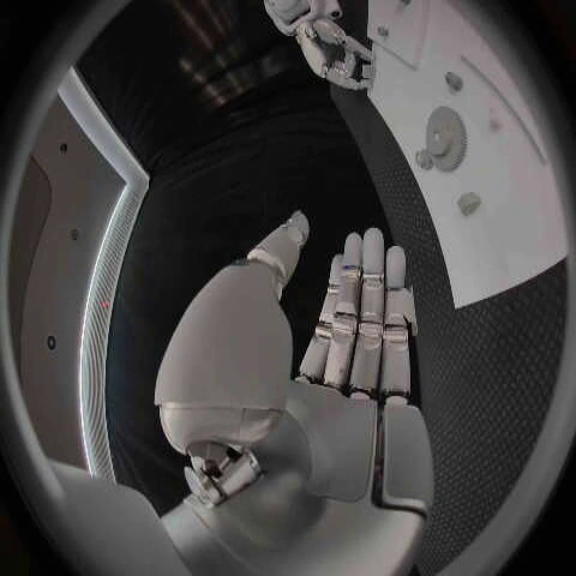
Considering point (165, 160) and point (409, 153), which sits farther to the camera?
point (165, 160)

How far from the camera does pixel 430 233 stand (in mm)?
179

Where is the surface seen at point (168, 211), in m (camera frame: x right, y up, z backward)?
(-0.897, 0.444, -0.948)

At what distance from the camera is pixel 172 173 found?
3.602ft

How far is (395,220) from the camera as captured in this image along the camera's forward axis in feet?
0.916

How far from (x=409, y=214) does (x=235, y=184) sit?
3.045 feet

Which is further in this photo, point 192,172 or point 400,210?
point 192,172

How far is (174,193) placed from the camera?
0.997 m

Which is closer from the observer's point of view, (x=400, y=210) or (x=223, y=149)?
(x=400, y=210)

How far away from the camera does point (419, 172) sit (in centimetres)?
17.0

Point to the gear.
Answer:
(447, 123)

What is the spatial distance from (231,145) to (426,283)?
1351 mm

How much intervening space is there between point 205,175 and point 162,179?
638 mm

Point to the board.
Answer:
[516,204]

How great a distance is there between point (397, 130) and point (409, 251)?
173 mm

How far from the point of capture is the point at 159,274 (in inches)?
31.27

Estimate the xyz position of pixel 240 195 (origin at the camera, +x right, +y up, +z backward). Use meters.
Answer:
(-0.281, 0.416, -0.837)

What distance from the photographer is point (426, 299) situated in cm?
20.5

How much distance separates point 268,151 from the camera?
0.900 m
